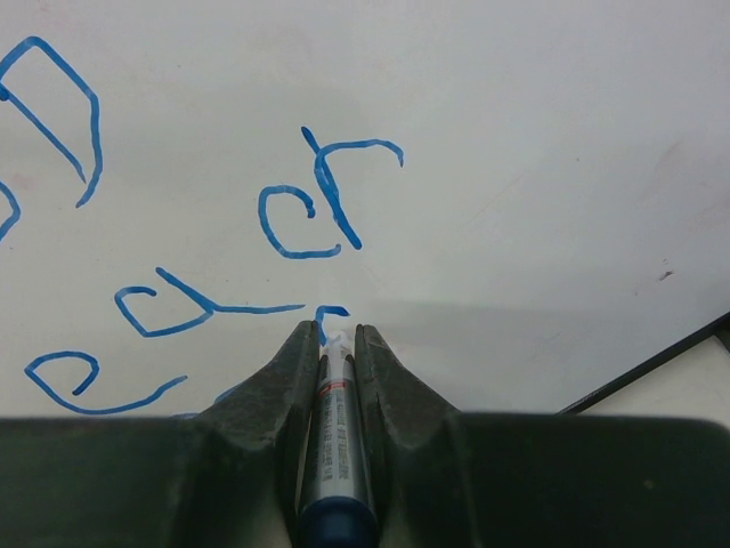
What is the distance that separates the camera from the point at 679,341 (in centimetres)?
20.8

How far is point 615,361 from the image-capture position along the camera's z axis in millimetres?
208

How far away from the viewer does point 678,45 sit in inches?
6.16

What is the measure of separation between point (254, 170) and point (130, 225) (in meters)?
0.045

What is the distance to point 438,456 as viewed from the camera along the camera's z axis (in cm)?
3.7

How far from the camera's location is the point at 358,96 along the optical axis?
0.496 feet

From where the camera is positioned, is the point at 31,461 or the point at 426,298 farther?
the point at 426,298

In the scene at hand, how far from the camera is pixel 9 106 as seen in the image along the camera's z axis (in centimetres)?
14.0

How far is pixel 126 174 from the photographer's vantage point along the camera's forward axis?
5.98 inches

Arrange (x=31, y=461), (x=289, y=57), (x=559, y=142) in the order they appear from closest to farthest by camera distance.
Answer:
(x=31, y=461) < (x=289, y=57) < (x=559, y=142)

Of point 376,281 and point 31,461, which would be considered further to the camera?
point 376,281

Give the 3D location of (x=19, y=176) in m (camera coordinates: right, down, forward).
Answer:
(-0.107, -0.030, 0.148)

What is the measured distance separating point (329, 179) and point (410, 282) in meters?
0.048

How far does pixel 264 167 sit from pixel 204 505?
0.131 meters

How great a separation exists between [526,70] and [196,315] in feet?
0.449

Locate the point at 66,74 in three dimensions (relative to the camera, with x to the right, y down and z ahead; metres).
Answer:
(-0.086, -0.057, 0.138)

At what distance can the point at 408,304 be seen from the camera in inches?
7.25

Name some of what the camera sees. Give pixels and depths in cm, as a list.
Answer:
- small fresh blue stroke (332, 309): 18.1 cm
- silver marker (332, 434): 8.8 cm
- written letters (311, 206): 16.4 cm
